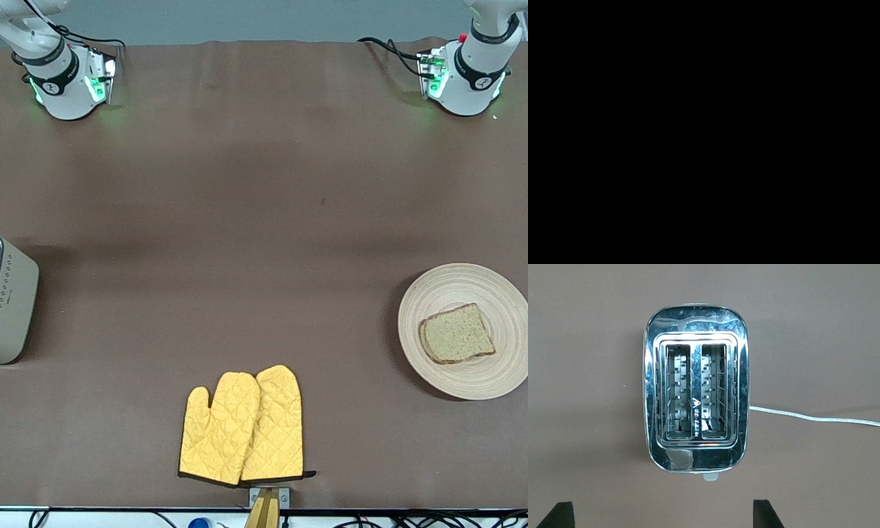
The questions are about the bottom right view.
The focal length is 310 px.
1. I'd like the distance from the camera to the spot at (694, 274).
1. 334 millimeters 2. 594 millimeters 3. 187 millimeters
2.
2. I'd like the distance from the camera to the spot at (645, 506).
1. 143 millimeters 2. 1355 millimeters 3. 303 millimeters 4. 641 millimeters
4.
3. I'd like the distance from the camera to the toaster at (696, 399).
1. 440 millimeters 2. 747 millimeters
1.
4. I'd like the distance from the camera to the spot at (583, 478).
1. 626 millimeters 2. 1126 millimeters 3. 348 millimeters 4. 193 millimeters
1.
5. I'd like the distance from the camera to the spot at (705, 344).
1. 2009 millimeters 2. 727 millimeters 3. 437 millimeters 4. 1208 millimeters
3.
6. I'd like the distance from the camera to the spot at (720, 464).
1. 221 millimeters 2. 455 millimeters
2.
